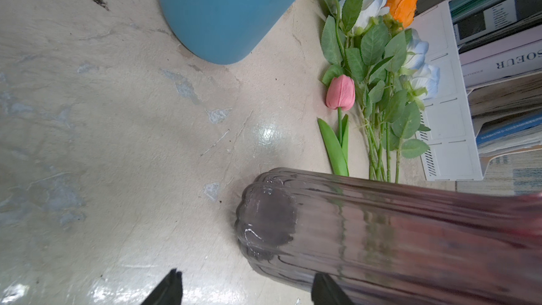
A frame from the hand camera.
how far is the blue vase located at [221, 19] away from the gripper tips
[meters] 0.162
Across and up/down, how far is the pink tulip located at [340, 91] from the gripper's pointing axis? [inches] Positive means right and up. 4.8, 1.8
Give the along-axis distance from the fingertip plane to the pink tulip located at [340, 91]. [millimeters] 227
